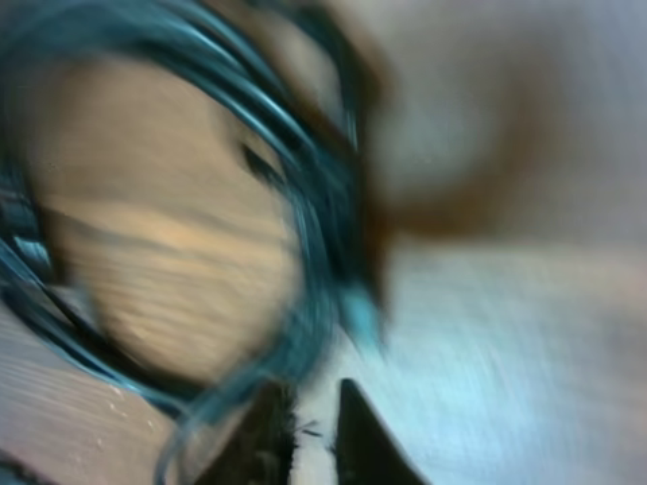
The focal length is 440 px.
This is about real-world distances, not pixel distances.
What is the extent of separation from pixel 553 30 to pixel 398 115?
0.036 metres

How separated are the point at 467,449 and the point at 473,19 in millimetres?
120

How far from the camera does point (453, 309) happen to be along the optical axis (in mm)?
120

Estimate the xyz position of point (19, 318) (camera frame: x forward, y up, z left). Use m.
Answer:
(0.191, -0.034, 0.134)

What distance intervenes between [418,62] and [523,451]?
11.3 centimetres

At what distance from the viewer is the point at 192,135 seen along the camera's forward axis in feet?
0.423

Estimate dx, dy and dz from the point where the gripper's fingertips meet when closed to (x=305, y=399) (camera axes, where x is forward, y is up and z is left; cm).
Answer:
(5.6, -2.0, 0.5)

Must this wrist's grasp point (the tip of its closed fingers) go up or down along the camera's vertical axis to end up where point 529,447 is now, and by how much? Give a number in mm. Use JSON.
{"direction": "down", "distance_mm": 26}

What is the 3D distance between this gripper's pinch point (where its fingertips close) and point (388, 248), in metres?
0.046

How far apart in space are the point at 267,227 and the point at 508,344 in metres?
0.075

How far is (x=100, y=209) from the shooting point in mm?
152

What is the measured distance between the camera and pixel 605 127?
9.4 cm

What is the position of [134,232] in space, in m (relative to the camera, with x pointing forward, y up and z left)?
(0.150, 0.003, 0.066)

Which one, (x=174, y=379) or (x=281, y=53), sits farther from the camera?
(x=174, y=379)

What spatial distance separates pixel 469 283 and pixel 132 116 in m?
0.111

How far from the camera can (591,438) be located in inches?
4.73

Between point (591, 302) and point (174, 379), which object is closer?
point (591, 302)

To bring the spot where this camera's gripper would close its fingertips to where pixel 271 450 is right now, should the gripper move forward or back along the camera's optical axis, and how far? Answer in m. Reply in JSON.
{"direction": "back", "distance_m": 0.031}

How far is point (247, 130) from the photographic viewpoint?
0.400 ft

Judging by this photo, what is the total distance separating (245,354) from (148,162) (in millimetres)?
72

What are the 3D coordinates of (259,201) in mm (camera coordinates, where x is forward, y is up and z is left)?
(129, 12, 19)

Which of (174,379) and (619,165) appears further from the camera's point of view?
(174,379)

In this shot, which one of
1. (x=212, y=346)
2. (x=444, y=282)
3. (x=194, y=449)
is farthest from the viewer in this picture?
(x=194, y=449)

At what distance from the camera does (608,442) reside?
119 millimetres

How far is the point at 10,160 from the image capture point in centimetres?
15.9

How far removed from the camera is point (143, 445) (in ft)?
0.631

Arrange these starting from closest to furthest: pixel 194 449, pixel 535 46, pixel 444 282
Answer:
pixel 535 46 < pixel 444 282 < pixel 194 449
